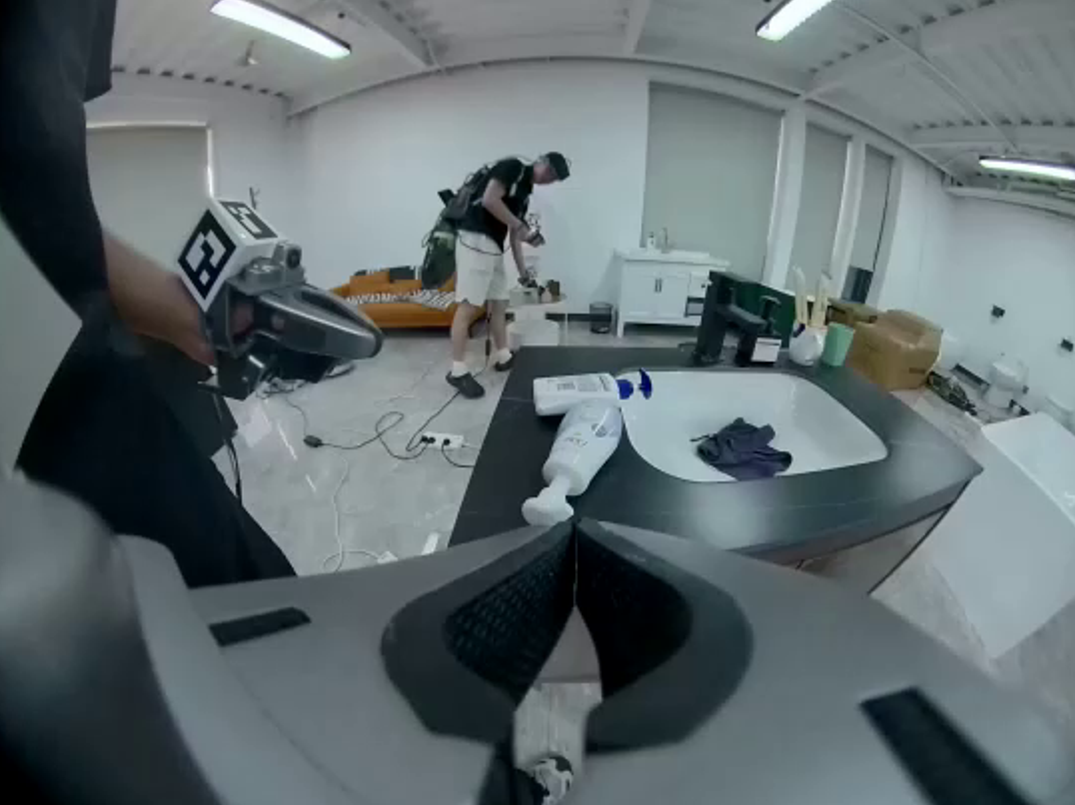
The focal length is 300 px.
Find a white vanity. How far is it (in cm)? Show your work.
Pixel: (664, 284)
Endpoints: (672, 250), (672, 324)
Size in pixels = 324 - 250 = 74 px
Real size ≈ 69.6 cm
Distance = focal length * real size / size in pixels = 300 * 69.6 / 74 = 282.2 cm
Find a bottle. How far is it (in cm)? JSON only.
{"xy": [556, 394], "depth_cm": 39.2}
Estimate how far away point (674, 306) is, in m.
2.777
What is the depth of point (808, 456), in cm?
48.2
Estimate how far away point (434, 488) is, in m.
1.197
